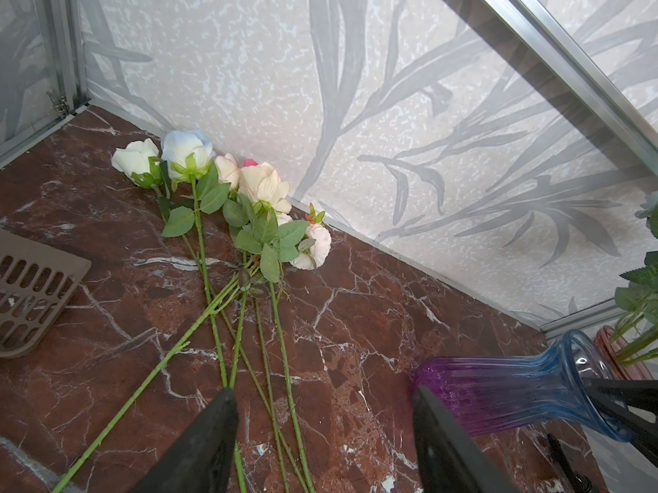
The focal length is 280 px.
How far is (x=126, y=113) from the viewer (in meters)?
0.456

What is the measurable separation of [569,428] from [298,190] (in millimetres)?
755

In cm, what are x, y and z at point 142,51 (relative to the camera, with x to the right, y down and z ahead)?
(-27.3, -26.7, 39.9)

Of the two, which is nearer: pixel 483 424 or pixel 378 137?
pixel 483 424

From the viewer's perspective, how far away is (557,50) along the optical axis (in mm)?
341

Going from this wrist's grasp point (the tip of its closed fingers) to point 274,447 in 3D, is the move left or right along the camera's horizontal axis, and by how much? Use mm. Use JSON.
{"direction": "left", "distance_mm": 59}

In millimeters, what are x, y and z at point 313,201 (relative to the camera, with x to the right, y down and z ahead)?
(-32, -86, 573)

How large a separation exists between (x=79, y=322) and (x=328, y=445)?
30.5cm

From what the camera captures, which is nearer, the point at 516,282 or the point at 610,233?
the point at 610,233

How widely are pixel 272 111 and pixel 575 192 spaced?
0.563 m

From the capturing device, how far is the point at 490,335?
0.641 meters

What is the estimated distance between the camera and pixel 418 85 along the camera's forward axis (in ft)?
1.342

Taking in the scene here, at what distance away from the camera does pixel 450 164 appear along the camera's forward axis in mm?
496

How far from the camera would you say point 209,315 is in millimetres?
344

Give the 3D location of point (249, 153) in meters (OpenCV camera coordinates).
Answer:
(-0.147, -0.160, 0.507)

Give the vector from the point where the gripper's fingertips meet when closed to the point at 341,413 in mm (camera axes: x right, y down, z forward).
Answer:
(18, 156, 274)

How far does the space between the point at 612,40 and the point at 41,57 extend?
761mm

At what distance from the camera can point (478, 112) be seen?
43.1 centimetres

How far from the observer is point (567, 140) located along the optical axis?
1.478ft

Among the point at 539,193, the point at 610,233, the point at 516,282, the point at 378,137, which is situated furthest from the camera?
the point at 516,282

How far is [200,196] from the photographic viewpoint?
39.5cm

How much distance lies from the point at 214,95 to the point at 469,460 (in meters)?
0.511

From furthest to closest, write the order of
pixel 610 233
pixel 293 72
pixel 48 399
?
pixel 610 233 → pixel 293 72 → pixel 48 399

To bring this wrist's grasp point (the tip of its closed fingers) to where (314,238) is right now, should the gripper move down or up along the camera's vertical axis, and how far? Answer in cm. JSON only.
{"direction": "up", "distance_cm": 6.2}

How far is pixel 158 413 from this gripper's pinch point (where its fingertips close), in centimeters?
26.7

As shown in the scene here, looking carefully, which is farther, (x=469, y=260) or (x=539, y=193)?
(x=469, y=260)

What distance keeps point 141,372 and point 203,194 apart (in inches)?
8.79
